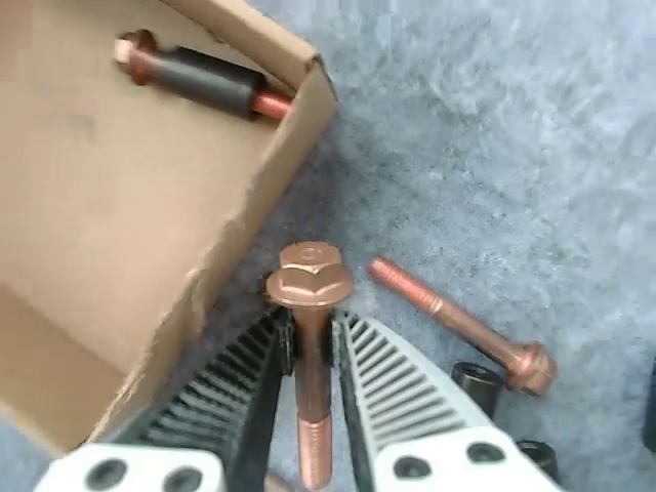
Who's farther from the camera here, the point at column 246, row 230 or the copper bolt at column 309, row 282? The point at column 246, row 230
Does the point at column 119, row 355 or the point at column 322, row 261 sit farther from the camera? The point at column 119, row 355
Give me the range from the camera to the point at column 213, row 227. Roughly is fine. ~191 millimeters
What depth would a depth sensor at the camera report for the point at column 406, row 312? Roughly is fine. ~183 millimeters
